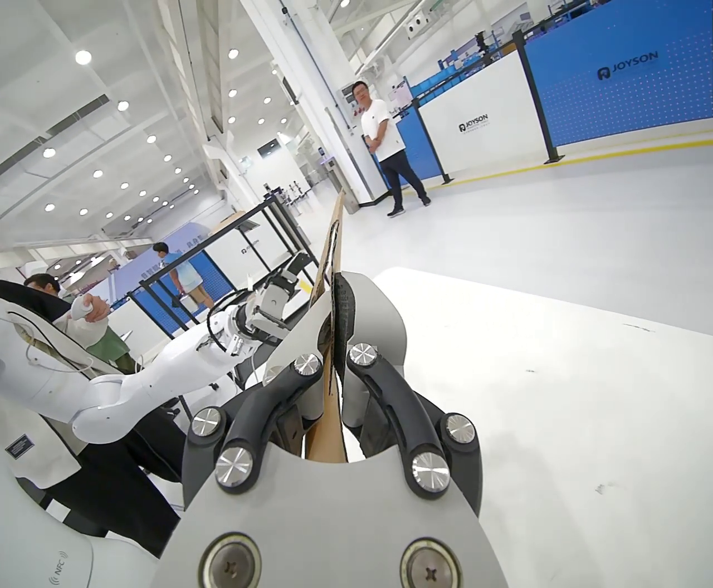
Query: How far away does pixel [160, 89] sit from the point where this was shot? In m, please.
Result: 3.76 meters.
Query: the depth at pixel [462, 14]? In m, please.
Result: 3.30 meters.
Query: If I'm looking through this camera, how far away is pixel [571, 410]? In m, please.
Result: 0.30 meters.
